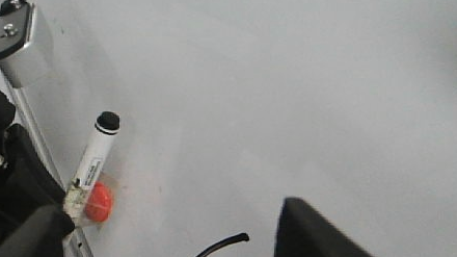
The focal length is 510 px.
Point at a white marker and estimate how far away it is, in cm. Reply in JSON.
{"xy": [106, 127], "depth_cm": 32.4}
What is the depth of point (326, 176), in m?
0.211
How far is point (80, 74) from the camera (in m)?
0.407
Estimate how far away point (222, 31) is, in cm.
25.8
